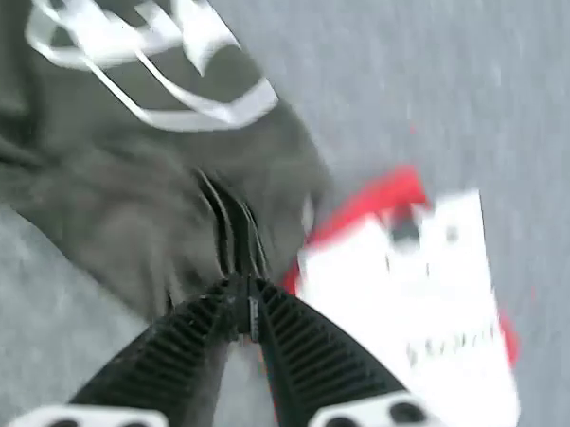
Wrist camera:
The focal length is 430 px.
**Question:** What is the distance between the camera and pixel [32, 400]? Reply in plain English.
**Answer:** It's roughly 237 millimeters from the lens.

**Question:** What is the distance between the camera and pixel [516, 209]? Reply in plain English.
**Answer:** 321 millimeters, roughly.

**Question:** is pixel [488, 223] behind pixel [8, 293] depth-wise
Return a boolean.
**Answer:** true

